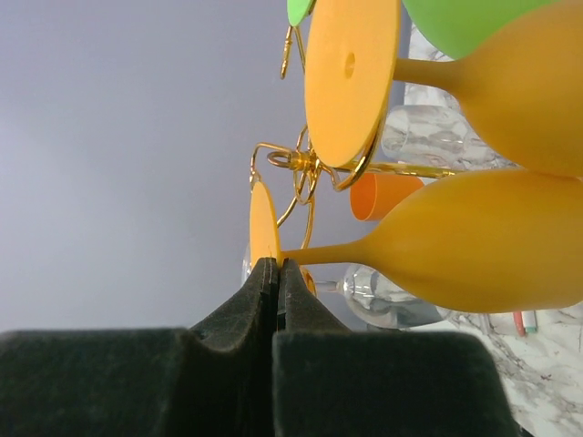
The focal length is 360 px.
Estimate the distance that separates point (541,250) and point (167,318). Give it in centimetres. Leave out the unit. 65.6
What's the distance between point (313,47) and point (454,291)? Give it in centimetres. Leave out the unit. 13.4
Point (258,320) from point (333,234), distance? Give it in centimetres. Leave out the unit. 67.3
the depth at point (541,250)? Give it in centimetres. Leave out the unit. 16.1
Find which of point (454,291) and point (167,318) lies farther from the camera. point (167,318)
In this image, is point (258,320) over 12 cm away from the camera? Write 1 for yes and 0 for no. 0
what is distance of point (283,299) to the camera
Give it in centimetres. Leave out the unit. 9.6
